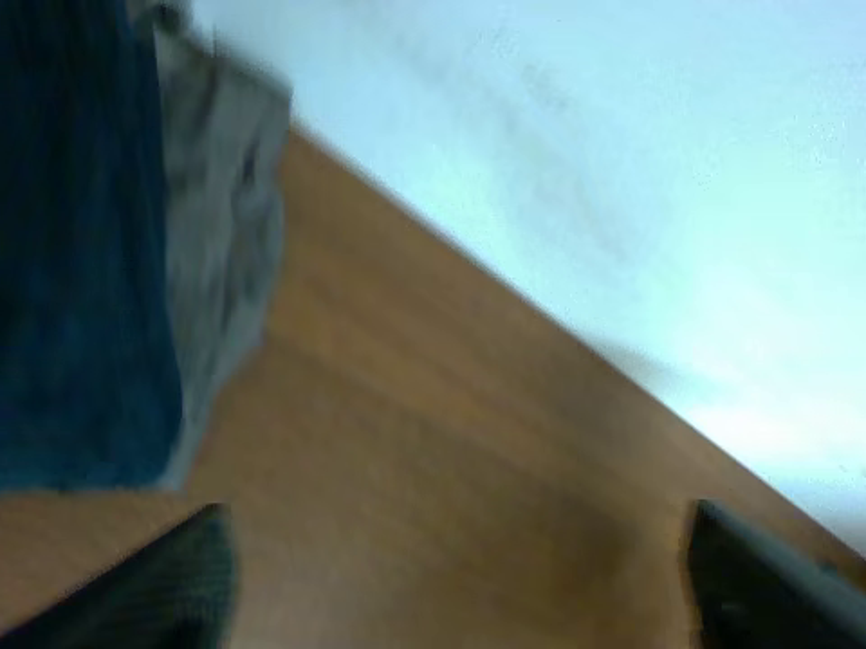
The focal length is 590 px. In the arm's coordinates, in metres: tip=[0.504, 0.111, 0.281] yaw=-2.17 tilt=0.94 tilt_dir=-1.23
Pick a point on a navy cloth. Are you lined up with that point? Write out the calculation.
Navy cloth: pixel (35, 386)
Spot straight below the gripper: (118, 493)
Gap right in the picture ≈ -0.049 m
Gap up in the picture ≈ 0.047 m
Picture right, in the arm's axes = (cos(yaw), sin(yaw)) = (cos(-2.17), sin(-2.17)) = (-0.564, -0.826)
Picture up, in the arm's axes = (-sin(yaw), cos(yaw)) = (0.826, -0.564)
Move = gap right × picture right + gap up × picture up = -0.049 × (-0.564, -0.826) + 0.047 × (0.826, -0.564) = (0.066, 0.014) m
Goal = tip + move = (0.504, 0.111) + (0.066, 0.014) = (0.570, 0.125) m
Length of the move = √(0.066² + 0.014²) = 0.067 m
Lined up (within 0.02 m)? 0.067 ≥ 0.02, so no
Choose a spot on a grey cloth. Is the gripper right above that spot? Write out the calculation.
Grey cloth: pixel (222, 101)
Spot straight below the gripper: (118, 493)
Gap right in the picture ≈ 0.014 m
Gap up in the picture ≈ 0.224 m
Picture right, in the arm's axes = (cos(yaw), sin(yaw)) = (cos(-2.17), sin(-2.17)) = (-0.564, -0.826)
Picture up, in the arm's axes = (-sin(yaw), cos(yaw)) = (0.826, -0.564)
Move = gap right × picture right + gap up × picture up = 0.014 × (-0.564, -0.826) + 0.224 × (0.826, -0.564) = (0.177, -0.138) m
Goal = tip + move = (0.504, 0.111) + (0.177, -0.138) = (0.681, -0.027) m
Length of the move = √(0.177² + (-0.138)²) = 0.224 m
Lined up (within 0.02 m)? 0.224 ≥ 0.02, so no
